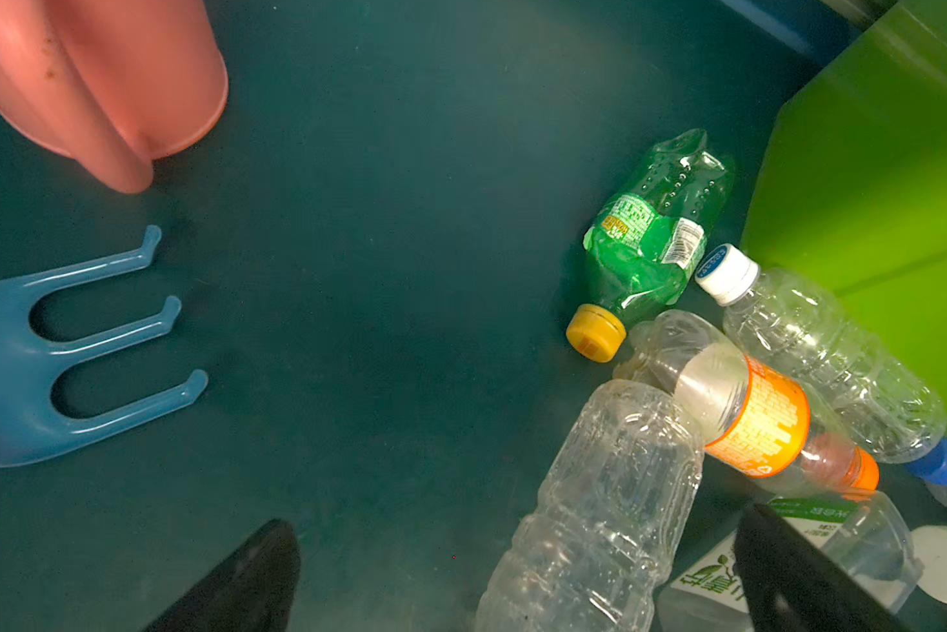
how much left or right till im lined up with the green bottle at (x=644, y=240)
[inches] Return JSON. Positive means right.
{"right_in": 3.3}
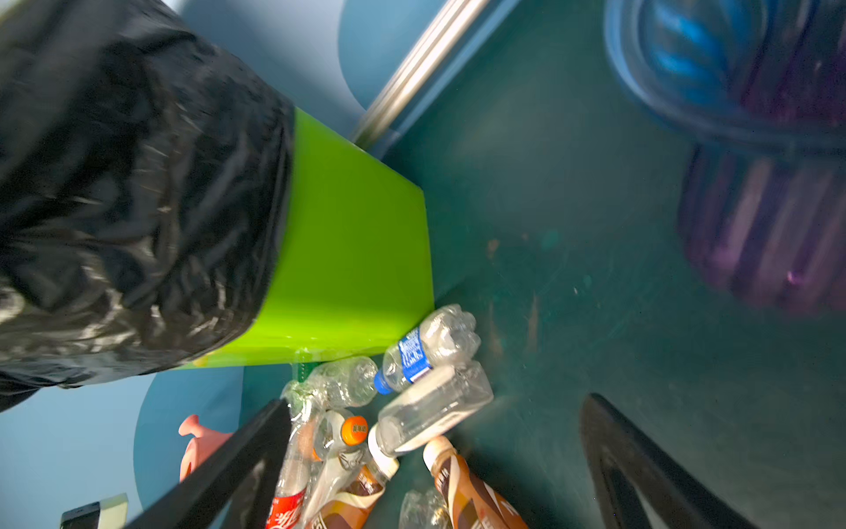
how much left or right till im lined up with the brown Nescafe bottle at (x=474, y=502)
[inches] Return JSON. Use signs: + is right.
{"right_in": 1.7}
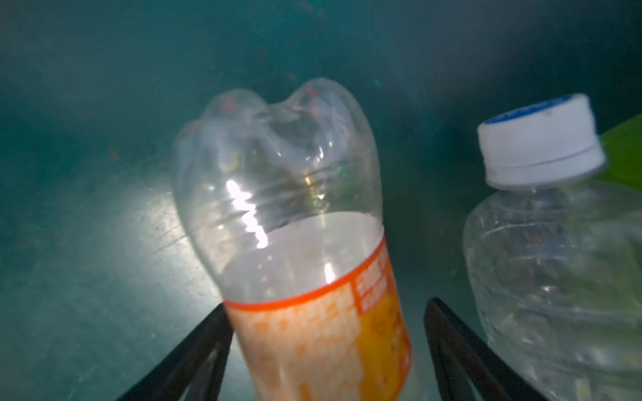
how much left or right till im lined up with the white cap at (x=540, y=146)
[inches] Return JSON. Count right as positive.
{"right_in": 2.9}
